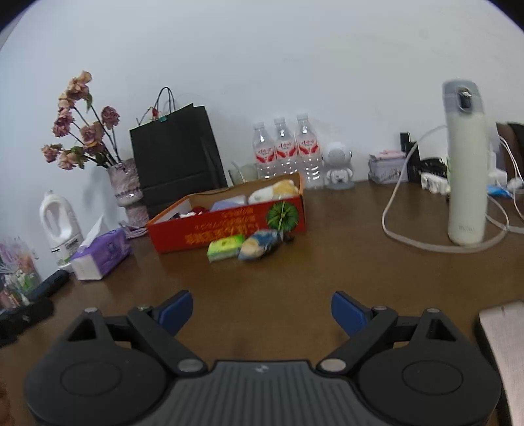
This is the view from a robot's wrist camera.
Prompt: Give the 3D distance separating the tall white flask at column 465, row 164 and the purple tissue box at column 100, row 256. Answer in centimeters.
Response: 65.9 cm

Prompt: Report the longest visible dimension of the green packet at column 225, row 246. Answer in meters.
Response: 0.062 m

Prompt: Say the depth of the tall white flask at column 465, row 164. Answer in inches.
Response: 8.7 in

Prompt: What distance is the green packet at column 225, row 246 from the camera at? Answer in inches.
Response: 15.9 in

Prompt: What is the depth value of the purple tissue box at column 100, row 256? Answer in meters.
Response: 0.436 m

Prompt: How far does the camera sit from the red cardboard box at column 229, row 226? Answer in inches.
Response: 17.3 in

